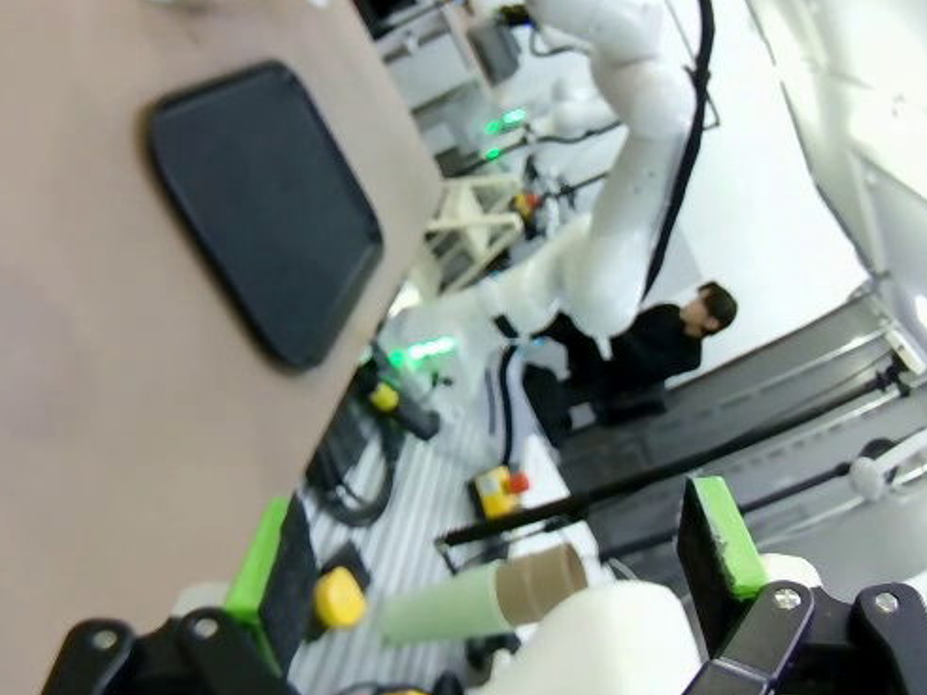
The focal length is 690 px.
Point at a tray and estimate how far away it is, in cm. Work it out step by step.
Location: (265, 208)
Edge pixels: (204, 85), (341, 329)
Apparent span = √((341 − 204)² + (329 − 85)²) = 280 px
Physical span ≈ 26.9 cm
Depth = focal length × physical span ÷ apparent span = 690 × 26.9 ÷ 280 = 66.3 cm
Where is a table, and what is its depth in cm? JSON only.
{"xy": [2, 369], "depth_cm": 30.9}
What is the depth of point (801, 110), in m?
4.152
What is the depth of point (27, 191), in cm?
36.7
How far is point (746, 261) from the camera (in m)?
4.033
